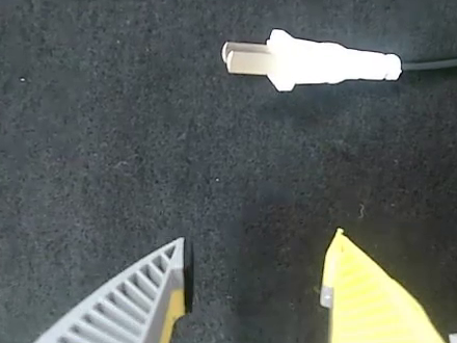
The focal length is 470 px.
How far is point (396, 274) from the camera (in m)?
0.15
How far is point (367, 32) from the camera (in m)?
0.15
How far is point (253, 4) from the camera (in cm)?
15.5
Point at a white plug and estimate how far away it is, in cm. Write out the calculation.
Pixel: (290, 60)
Opposite edges: (222, 48), (370, 79)
Span in the image = sqrt((370 - 222)**2 + (79 - 48)**2) = 151 px
Physical span ~ 4.7 cm
Distance from the camera = focal length * physical span / span in the image = 470 * 4.7 / 151 = 14.6 cm
